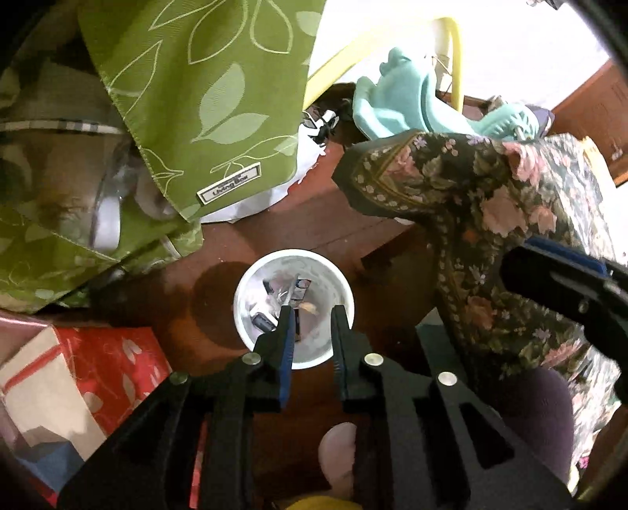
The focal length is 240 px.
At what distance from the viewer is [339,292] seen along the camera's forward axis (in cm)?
39.7

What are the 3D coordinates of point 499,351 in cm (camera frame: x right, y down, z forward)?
(26.7, 14.3, 25.0)

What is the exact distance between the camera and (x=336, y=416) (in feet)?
1.634

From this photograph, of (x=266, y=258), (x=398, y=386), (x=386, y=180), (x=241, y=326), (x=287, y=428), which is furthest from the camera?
(x=287, y=428)

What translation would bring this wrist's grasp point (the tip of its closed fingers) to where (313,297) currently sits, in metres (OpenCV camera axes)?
(-0.003, 0.054, 0.349)

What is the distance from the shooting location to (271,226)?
1.924 ft

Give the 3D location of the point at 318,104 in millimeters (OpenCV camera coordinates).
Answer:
(14, -507, 712)

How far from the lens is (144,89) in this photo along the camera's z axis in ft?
0.246

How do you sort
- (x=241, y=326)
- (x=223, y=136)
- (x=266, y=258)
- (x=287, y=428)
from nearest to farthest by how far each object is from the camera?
(x=223, y=136), (x=241, y=326), (x=266, y=258), (x=287, y=428)

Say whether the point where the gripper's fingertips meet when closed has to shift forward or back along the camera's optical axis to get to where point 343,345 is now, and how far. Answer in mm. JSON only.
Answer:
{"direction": "back", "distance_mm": 41}

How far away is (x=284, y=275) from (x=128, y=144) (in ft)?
1.287

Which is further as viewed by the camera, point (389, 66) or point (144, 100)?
point (389, 66)

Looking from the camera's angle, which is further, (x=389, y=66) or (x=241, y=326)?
(x=389, y=66)

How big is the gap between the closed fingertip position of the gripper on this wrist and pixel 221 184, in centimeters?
13.3

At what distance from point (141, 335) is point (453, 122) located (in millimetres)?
992

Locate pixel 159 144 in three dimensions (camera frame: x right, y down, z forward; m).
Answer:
(-0.095, -0.066, 0.114)

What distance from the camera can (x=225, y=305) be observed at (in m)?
0.515

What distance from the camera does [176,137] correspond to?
116 millimetres

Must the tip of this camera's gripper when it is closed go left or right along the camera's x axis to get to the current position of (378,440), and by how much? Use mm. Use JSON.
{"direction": "right", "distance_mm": 17}

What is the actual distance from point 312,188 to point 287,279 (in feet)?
0.904

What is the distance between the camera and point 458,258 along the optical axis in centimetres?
28.2

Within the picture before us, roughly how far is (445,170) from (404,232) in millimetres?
197

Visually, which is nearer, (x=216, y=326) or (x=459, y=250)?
(x=459, y=250)

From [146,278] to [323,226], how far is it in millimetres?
472

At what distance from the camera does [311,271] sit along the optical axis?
1.397ft

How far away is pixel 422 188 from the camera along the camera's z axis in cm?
26.2

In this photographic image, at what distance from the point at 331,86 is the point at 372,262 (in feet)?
1.926
